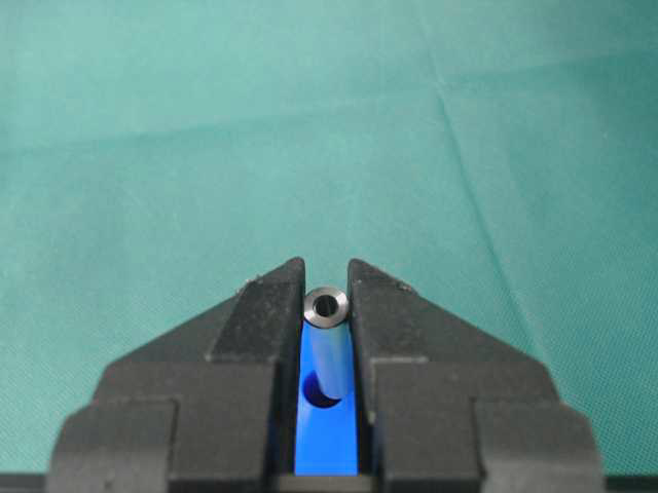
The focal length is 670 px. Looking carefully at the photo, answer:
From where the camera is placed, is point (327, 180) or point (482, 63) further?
point (482, 63)

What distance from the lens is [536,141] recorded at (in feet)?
1.03

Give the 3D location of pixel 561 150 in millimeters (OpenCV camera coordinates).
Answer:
(110, -49, 310)

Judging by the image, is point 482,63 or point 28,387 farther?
point 482,63

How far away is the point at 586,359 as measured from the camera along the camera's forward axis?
10.06 inches

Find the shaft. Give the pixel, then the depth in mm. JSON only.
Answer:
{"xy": [327, 344], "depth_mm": 154}

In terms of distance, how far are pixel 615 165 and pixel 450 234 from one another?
0.09 m

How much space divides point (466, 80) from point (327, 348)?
0.22m

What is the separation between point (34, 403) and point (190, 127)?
0.15 meters

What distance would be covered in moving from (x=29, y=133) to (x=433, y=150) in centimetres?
19.8

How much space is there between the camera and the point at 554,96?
32.8cm

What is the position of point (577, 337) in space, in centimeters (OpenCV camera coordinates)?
(9.9, 3.2, 26.1)

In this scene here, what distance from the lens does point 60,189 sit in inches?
12.23

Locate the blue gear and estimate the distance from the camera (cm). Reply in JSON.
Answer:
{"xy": [327, 443], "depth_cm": 20.0}

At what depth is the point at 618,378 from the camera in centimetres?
25.1

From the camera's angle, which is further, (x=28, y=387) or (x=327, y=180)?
(x=327, y=180)

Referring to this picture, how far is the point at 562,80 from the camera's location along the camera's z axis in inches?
13.10

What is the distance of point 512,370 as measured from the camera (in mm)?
93

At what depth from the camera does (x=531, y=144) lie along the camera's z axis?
1.026ft
